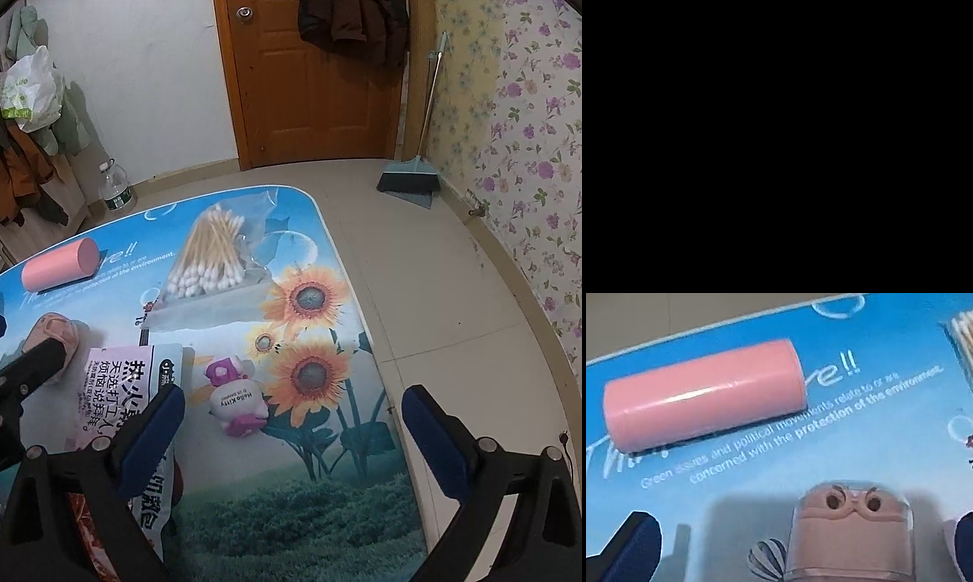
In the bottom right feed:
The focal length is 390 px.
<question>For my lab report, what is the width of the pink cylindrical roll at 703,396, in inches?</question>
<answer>The pink cylindrical roll at 703,396 is roughly 1.3 inches across.</answer>
